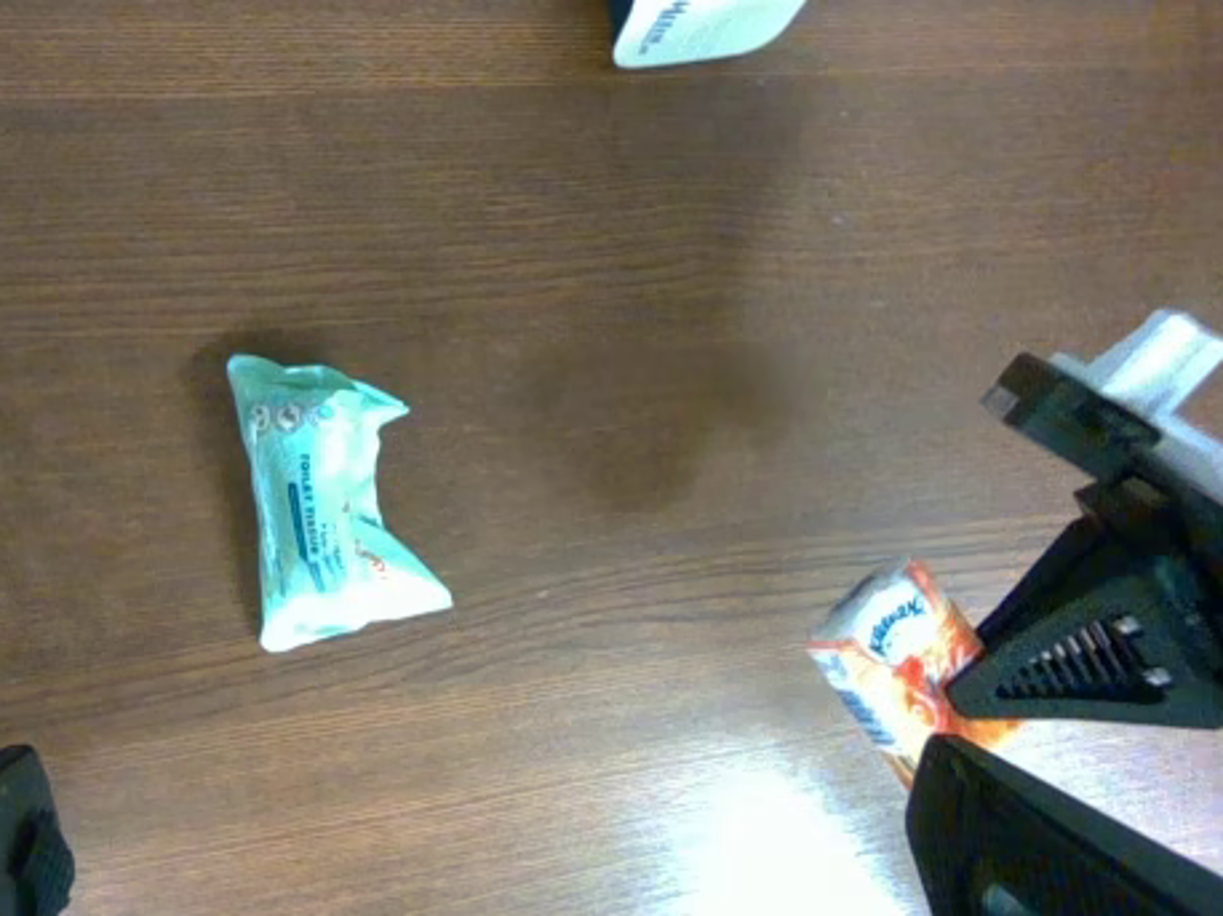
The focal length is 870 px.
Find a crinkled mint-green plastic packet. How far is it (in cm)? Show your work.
Pixel: (345, 578)
Edges: (323, 366), (357, 629)
Apparent size = sqrt((357 - 323)^2 + (629 - 366)^2) = 265 px
Actual size ≈ 11.2 cm
Depth = focal length * actual size / apparent size = 870 * 11.2 / 265 = 36.8 cm
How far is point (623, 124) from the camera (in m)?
0.42
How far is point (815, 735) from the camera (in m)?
0.45
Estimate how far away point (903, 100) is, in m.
0.45
